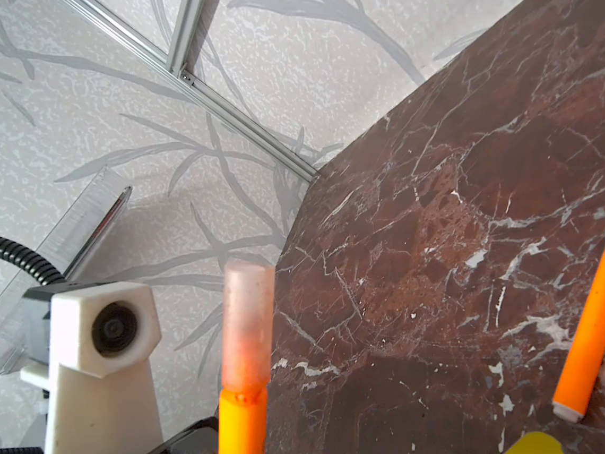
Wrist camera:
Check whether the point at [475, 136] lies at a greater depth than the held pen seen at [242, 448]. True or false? true
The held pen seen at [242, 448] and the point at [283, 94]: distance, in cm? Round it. 80
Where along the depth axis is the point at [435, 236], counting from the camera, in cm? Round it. 38
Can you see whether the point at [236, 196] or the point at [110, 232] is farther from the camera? point at [236, 196]
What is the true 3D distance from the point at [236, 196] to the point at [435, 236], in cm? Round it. 60
